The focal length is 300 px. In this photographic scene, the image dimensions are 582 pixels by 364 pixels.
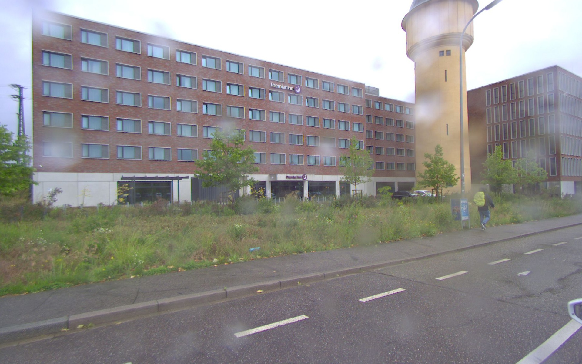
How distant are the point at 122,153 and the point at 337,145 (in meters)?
31.8

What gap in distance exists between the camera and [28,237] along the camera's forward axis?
24.6ft

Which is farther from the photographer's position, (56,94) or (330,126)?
(330,126)

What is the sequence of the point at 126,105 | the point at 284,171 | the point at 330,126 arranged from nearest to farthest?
the point at 126,105, the point at 284,171, the point at 330,126

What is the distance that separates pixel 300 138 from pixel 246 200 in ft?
105

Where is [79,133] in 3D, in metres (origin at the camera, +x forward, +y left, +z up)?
(32.08, 22.98, 5.24)

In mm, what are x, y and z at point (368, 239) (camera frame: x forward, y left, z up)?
(9348, -2367, -1649)

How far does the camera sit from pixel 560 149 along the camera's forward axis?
50.2 metres

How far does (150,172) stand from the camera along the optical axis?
35.6 metres

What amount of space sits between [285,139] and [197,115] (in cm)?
1329

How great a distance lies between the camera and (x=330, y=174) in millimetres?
49886

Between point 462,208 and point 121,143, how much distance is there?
34656 millimetres

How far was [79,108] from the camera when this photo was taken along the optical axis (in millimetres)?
32126

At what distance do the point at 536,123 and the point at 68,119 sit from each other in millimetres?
68718

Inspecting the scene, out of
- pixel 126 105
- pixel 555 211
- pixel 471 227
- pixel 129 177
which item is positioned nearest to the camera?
pixel 471 227

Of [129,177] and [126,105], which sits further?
[126,105]

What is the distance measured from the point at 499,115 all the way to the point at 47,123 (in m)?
68.9

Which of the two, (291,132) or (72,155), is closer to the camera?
(72,155)

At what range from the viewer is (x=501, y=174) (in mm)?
31337

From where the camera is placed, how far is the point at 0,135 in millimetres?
12572

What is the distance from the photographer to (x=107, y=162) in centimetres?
3334

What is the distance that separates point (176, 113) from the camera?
1469 inches

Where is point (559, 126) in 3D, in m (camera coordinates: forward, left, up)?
(49.80, -44.35, 9.16)
